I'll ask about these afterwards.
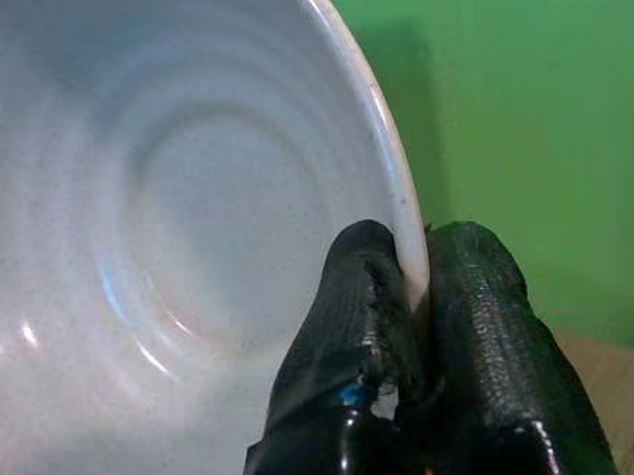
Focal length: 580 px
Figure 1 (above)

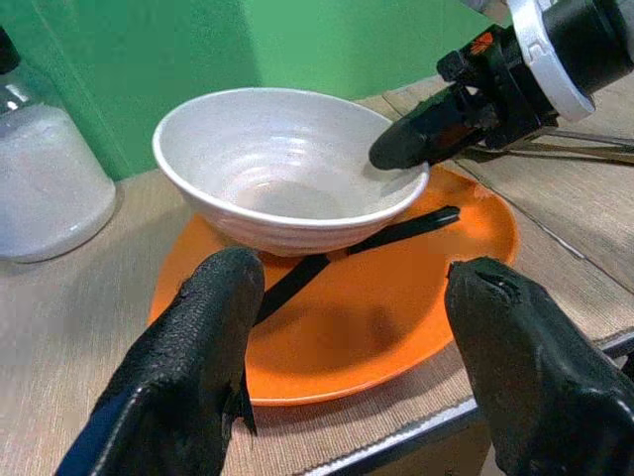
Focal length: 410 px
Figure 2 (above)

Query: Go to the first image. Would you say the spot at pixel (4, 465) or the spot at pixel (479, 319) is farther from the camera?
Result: Between the spot at pixel (4, 465) and the spot at pixel (479, 319), the object deeper in the scene is the spot at pixel (4, 465).
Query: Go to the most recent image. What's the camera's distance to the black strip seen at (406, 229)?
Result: Measured from the camera, the black strip seen at (406, 229) is 27.5 cm away.
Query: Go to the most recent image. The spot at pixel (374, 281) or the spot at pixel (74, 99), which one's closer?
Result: Measured from the camera, the closer of the spot at pixel (74, 99) and the spot at pixel (374, 281) is the spot at pixel (374, 281).
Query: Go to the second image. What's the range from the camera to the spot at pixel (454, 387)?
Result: Relative to the camera, the spot at pixel (454, 387) sits at a depth of 19.7 cm.
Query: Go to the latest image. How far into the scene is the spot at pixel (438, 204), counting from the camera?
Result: The picture puts the spot at pixel (438, 204) at a depth of 28.6 cm.
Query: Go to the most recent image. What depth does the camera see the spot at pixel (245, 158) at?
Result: By my estimate, the spot at pixel (245, 158) is 29.8 cm from the camera.
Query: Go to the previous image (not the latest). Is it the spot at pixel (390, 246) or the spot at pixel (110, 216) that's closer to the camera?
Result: In the comparison between the spot at pixel (390, 246) and the spot at pixel (110, 216), the closer to the camera is the spot at pixel (390, 246).
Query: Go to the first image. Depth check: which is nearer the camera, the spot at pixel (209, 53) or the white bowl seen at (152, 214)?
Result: Looking at the spot at pixel (209, 53) and the white bowl seen at (152, 214), what sits nearer the lens is the spot at pixel (209, 53).
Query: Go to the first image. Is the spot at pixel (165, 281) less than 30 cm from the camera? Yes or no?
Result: Yes
